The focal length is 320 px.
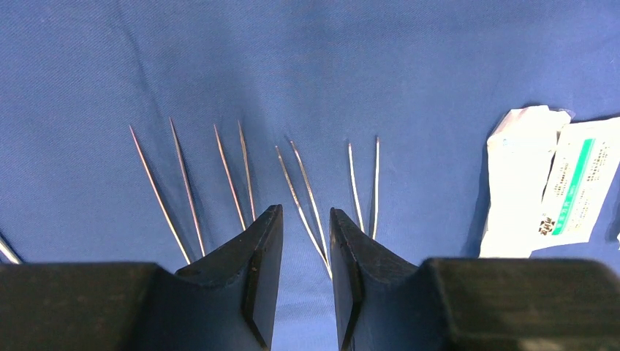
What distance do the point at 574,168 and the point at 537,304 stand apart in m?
0.217

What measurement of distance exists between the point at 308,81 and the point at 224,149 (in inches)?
2.11

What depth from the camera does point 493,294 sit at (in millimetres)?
32

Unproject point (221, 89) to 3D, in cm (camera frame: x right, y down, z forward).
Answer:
(-4.1, -4.1, 14.6)

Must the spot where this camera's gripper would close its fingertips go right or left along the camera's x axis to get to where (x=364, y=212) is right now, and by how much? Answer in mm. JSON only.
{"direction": "right", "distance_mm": 35}

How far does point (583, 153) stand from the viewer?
191 millimetres

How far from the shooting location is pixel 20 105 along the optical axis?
5.33 inches

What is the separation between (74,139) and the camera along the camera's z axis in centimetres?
14.5

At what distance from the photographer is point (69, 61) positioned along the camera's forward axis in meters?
0.132

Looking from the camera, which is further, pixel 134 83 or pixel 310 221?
pixel 310 221

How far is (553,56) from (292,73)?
0.139 meters

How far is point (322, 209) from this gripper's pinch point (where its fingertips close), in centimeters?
3.4

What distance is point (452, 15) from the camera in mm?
149

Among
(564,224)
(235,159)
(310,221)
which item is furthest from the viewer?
(564,224)

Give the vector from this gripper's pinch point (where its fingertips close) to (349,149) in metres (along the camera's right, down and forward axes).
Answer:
(0.023, -0.033, 0.019)

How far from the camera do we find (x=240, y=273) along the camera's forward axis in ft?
0.239

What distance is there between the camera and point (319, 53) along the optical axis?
0.147 meters

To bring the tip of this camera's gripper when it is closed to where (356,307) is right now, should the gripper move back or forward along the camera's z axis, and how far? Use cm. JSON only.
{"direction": "back", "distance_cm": 8.0}

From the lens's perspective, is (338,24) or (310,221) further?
(310,221)

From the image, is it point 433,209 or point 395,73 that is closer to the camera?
point 395,73

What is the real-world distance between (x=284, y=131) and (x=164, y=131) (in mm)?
57

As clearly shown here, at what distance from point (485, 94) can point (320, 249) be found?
5.03 inches

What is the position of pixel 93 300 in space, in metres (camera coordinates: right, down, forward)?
(-0.022, 0.012, 0.032)

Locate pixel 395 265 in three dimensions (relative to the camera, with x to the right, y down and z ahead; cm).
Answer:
(2.2, 2.3, 8.1)

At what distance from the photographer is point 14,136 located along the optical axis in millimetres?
140

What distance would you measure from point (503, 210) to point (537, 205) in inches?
1.09

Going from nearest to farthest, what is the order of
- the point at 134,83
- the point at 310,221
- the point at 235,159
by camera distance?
the point at 134,83
the point at 235,159
the point at 310,221
